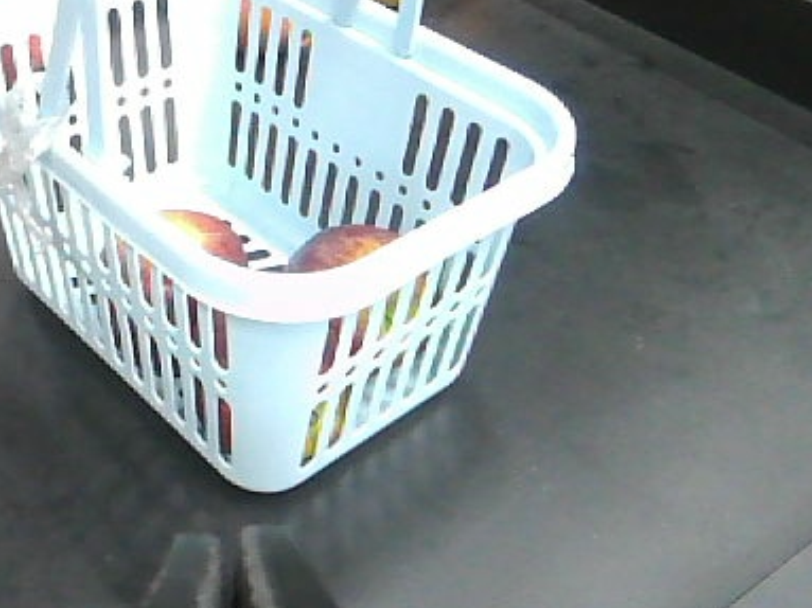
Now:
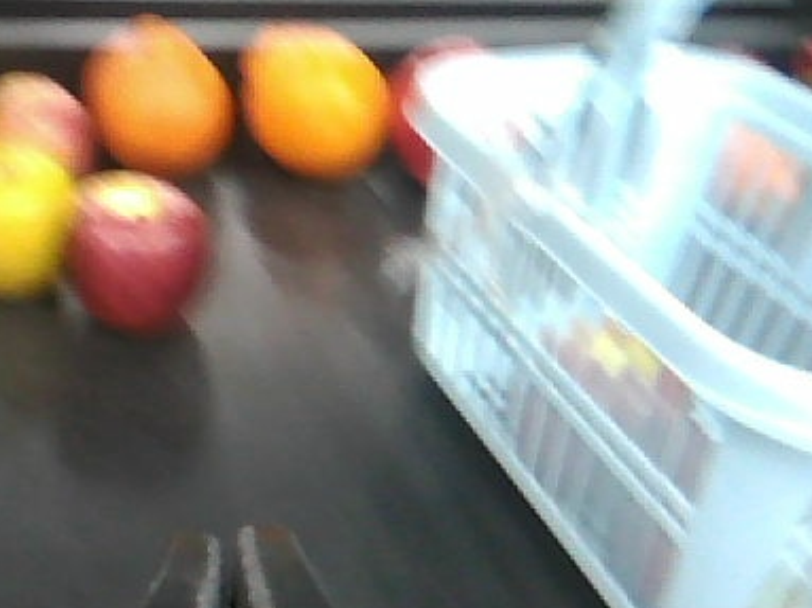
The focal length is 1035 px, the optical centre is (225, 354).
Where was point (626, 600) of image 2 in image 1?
[217, 454]
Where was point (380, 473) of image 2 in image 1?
[1, 404]
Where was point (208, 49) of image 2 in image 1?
out of view
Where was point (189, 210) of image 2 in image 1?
out of view
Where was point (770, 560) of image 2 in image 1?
[310, 404]
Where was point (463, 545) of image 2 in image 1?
[86, 450]
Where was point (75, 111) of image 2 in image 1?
out of view
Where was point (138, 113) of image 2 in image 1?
out of view
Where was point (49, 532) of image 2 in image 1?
out of view
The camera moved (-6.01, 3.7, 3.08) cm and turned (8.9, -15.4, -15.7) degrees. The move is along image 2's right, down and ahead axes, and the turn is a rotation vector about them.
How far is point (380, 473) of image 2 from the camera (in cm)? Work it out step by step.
Match in image 1: (1, 404)
Lens distortion: small
Without the rotation = (1, 404) rotated by (-8.9, 15.4, 15.7) degrees = (251, 539)
Disparity in x = 251 - 380 = -129 px
Pixels from centre = 251 - 225 = 26 px
Depth = (focal length × move right - pixels from centre × move ahead) / disparity = (1035 × (-6.01) - 26 × 3.08) / (-129) = (-6220.35 - 80.08) / (-129) = -6300.43 / (-129) = 48.8 cm
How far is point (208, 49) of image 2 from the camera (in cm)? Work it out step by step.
Match in image 1: out of view, so can't triangulate
Depth ≈ 75.5 cm
